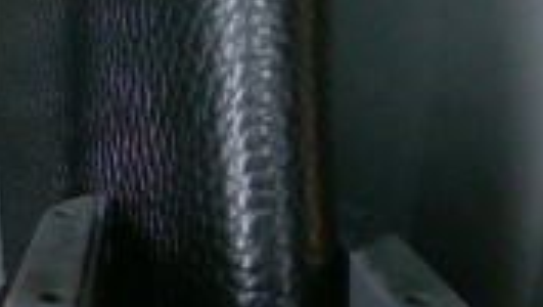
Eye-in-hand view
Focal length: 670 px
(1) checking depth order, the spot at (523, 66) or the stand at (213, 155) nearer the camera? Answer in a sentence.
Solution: The stand at (213, 155) is nearer.
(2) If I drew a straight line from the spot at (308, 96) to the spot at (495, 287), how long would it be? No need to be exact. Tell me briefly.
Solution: Looks like 6 centimeters.
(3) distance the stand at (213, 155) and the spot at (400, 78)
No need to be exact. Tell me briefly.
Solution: Roughly 5 centimeters in a straight line.
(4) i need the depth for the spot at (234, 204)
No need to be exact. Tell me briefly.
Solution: 9 centimeters from the camera.
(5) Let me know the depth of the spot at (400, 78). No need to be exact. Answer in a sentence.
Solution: It's about 13 centimeters away.
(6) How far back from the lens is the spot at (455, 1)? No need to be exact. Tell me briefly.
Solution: Depth: 12 centimeters.
